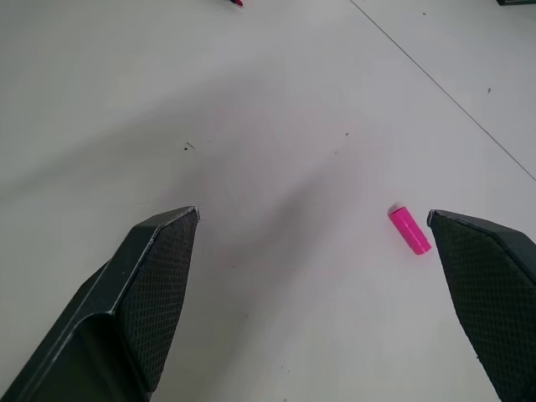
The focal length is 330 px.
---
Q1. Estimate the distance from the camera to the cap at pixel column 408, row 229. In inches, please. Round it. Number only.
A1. 8

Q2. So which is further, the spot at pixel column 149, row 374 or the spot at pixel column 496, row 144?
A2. spot at pixel column 496, row 144

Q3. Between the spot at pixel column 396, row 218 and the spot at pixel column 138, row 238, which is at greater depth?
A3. spot at pixel column 396, row 218

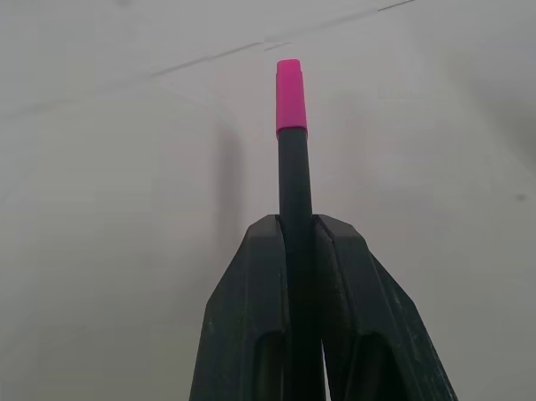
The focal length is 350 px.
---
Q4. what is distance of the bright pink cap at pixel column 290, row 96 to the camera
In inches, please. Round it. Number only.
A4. 4

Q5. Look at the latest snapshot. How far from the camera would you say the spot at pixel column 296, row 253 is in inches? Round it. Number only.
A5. 3

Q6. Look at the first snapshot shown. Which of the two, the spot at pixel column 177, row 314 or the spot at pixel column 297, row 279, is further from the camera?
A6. spot at pixel column 297, row 279

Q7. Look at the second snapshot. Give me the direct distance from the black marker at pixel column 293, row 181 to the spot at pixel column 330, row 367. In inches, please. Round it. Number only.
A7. 2

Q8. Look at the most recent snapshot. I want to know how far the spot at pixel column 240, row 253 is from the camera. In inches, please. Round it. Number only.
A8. 3

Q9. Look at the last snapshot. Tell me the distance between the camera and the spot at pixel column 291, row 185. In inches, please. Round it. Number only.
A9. 4

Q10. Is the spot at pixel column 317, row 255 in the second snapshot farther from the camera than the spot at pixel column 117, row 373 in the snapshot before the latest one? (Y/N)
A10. Y

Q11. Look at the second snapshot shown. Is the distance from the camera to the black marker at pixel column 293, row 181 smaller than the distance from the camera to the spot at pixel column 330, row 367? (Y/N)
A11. N

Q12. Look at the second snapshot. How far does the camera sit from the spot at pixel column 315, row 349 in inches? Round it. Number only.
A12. 3

